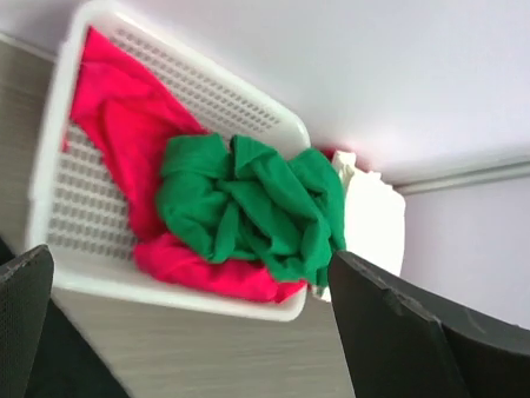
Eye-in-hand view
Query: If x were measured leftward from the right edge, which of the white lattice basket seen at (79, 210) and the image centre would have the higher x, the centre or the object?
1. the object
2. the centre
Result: 1. the object
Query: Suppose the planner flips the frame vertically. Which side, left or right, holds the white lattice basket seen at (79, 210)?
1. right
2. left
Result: 2. left
